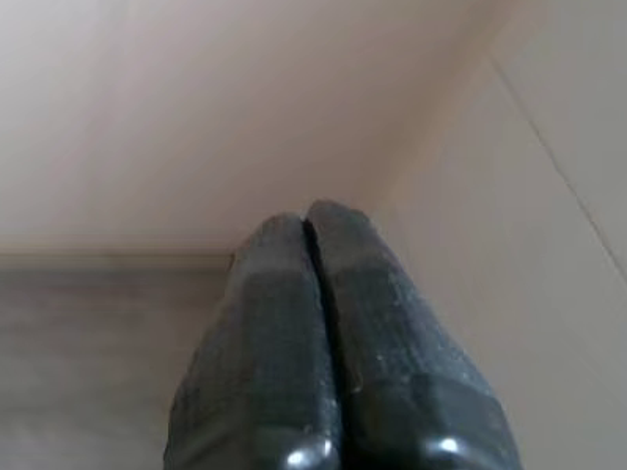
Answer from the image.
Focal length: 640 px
Does the camera see the point at (132, 40) from a shorter distance than the point at (432, 134)? Write 1 for yes and 0 for no. 1
Does the camera see the point at (513, 74) from a shorter distance than the point at (52, 101)? Write 1 for yes and 0 for no. 0
Is the separation between the point at (179, 208) and the camera under 160 cm? Write 1 for yes and 0 for no. 1
Is the point at (128, 393) nearer than 40 cm to the camera or not? Write 1 for yes and 0 for no. 0
From the point at (128, 393), how far is the point at (52, 101) in cm? Round it. Just the number. 39
what depth is the point at (366, 134) at
Give it in cm. Round it. Just the number. 76
